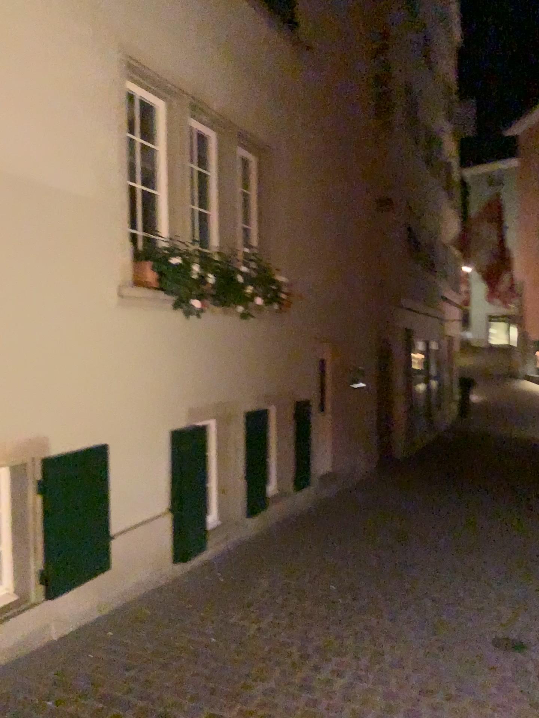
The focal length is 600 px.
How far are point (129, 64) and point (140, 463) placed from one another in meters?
2.79

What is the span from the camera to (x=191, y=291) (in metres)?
4.44

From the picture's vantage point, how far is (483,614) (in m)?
3.99

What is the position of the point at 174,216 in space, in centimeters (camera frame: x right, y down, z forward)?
(-77, -111, 489)

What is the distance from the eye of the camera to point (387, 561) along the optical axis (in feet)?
16.2

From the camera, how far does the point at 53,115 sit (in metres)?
3.50

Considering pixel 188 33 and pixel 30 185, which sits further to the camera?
pixel 188 33

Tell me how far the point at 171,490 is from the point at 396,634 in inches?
73.2

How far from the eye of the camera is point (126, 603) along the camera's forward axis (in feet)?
13.3

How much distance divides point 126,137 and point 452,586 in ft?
13.1

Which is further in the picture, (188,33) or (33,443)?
(188,33)

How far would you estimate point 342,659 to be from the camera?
3.35 meters

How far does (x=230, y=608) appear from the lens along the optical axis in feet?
13.1

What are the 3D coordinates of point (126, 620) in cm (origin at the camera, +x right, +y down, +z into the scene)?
(-90, 171, 380)

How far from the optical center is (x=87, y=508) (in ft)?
12.1

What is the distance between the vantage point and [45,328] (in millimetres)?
3482

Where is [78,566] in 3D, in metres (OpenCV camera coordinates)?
(-1.15, 1.31, 3.64)

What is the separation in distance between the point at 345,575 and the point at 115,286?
9.15 feet

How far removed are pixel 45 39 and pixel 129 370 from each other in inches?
81.8

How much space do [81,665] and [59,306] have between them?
201 centimetres
